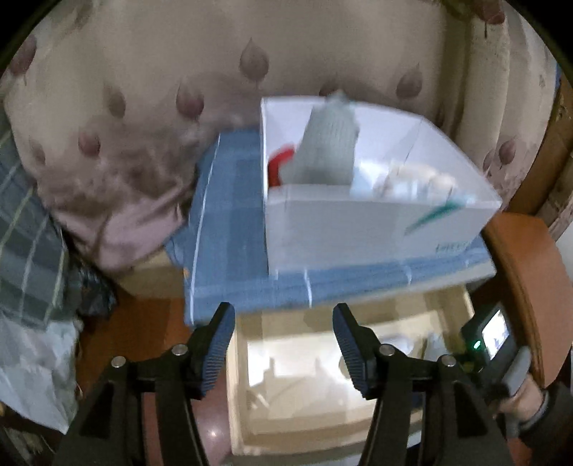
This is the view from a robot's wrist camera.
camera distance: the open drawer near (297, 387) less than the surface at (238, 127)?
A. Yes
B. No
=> A. Yes
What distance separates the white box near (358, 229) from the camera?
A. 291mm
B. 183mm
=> B. 183mm
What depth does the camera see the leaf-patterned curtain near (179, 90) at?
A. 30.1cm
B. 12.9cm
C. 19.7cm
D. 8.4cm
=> A. 30.1cm
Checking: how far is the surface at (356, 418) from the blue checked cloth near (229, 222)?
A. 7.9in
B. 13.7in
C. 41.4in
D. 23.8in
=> B. 13.7in
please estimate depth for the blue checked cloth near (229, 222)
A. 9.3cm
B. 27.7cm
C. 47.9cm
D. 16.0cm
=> B. 27.7cm
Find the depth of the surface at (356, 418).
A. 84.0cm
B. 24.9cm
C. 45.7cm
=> B. 24.9cm
